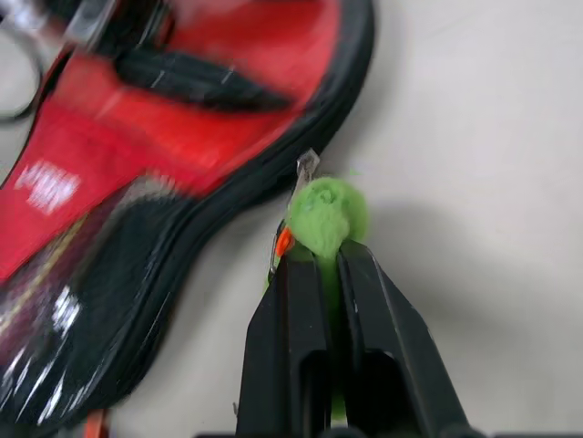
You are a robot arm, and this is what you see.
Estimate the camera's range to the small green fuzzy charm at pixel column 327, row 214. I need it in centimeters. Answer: Around 9.0 cm.
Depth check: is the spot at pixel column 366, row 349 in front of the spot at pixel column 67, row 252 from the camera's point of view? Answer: Yes.
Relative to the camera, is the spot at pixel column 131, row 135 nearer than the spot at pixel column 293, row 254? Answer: No.
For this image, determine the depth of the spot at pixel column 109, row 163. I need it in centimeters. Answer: Around 16.9 cm.
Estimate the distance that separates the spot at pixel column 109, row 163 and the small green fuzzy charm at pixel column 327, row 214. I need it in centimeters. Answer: Around 12.6 cm.
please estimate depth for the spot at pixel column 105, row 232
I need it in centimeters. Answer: Around 15.9 cm.
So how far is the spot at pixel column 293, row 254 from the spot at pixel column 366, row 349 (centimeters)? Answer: Around 2.8 cm.
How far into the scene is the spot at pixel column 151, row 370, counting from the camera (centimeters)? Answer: Around 15.3 cm.
